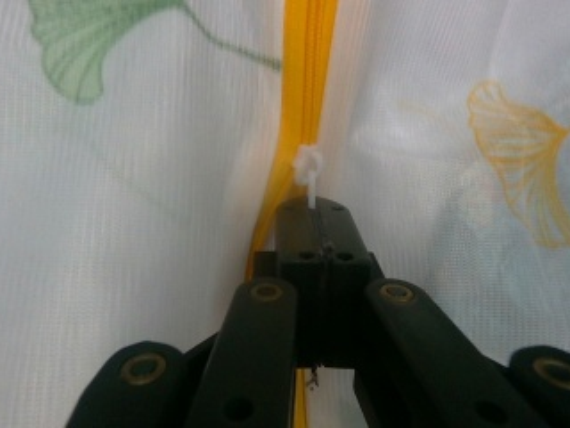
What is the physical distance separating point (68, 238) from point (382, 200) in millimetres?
92

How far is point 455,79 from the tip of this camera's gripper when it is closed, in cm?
8.9

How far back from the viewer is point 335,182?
4.49 inches

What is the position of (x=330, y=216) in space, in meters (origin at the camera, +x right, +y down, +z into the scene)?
(0.011, 0.001, 0.097)

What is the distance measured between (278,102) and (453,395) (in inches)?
3.04

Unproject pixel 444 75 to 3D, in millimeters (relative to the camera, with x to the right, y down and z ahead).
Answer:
(58, -51, 144)

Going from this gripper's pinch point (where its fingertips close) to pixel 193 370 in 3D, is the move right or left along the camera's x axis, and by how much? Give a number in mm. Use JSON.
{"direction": "left", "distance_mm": 19}

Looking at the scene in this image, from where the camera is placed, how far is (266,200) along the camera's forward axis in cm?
10.3

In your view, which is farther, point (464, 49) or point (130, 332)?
point (464, 49)

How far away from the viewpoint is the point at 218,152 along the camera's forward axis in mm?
102

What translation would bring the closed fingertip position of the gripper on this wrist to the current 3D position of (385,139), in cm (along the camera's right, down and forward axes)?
(2.5, -3.0, 0.3)

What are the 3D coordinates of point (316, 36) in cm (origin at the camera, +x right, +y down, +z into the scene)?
(0.8, -4.6, 10.1)

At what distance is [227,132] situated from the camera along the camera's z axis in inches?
4.03

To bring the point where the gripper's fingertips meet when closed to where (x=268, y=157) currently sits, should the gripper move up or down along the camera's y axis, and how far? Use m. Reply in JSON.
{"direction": "up", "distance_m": 0.023}

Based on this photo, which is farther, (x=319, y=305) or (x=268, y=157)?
(x=268, y=157)

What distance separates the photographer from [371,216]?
0.402 feet

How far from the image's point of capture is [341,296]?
0.078m

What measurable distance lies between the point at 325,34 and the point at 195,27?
0.129 ft

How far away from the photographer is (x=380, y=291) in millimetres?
73

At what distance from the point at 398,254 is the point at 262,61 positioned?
74 millimetres

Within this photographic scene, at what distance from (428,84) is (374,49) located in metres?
0.036

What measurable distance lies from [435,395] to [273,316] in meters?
0.027

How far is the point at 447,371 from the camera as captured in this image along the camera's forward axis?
0.053 m

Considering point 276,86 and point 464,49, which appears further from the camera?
point 464,49

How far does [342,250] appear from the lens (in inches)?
3.22

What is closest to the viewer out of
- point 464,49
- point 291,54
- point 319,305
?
point 319,305

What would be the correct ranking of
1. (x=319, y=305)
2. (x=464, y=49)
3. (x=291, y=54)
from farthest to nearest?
(x=464, y=49), (x=291, y=54), (x=319, y=305)
